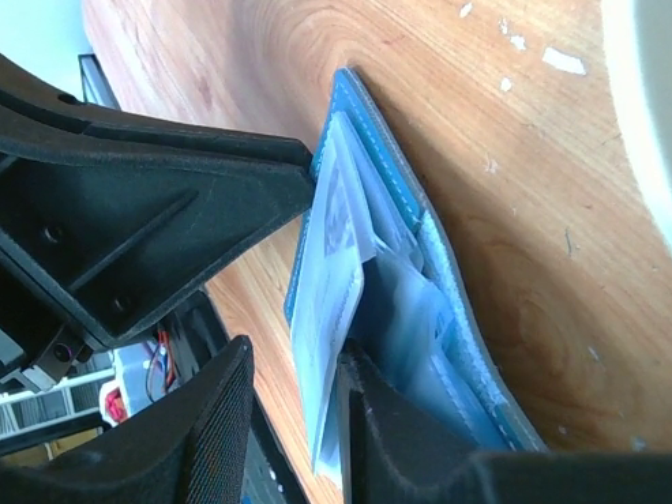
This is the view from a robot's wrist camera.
Estimate depth: the spot at (345,36). Measure in meters. Tell me briefly.
Answer: Maybe 0.157 meters.
distance the spot at (330,81) and the spot at (345,36)
Measure in meters. Tell me briefly.
Answer: Roughly 0.014 meters.
How far does the spot at (291,98) sit from the spot at (552,126) (meters)? Tell me briefly.
Answer: ~0.107 meters
Is the spot at (291,98) located more distant from the camera compared to the spot at (552,126)?
Answer: Yes
